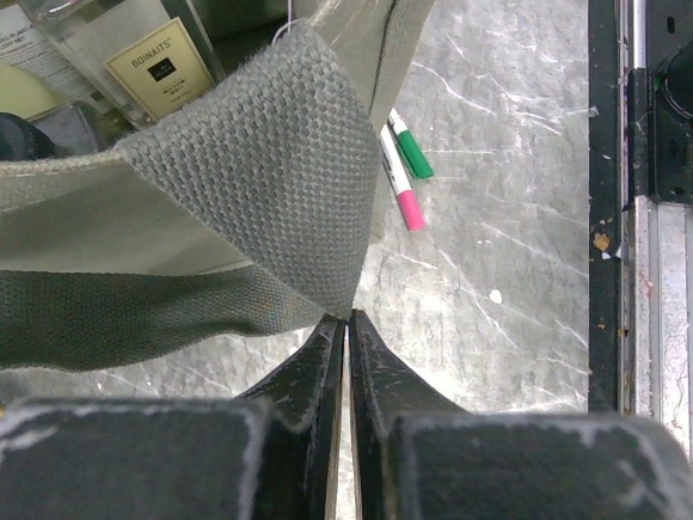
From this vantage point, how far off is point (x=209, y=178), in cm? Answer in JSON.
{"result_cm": 8.9}
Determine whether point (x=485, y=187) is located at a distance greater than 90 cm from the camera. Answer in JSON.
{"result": false}
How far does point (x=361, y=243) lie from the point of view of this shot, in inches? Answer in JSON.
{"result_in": 5.0}
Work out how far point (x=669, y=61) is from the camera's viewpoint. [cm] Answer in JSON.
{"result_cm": 37.7}
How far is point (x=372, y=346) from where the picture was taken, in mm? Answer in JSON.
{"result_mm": 110}
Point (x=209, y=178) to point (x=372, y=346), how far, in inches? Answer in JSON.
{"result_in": 2.1}
